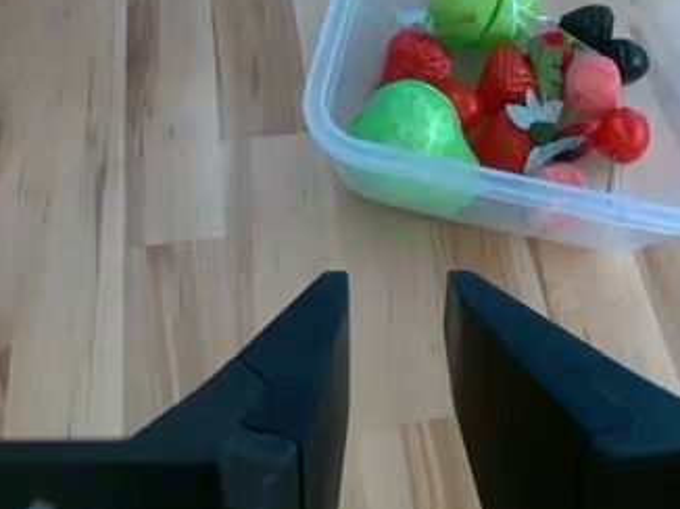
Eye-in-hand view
If an opening were sized for the toy produce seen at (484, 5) but the red berry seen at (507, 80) needed to pass through, would it be too wide or too narrow?
=> Too wide.
Claim one: the toy produce is bigger than the red berry. Claim two: the red berry is bigger than the toy produce. Which claim is true, claim one or claim two?
=> Claim one.
If the toy produce must end up exactly halfway across the photo, which way does it travel, left or right?
=> Left.
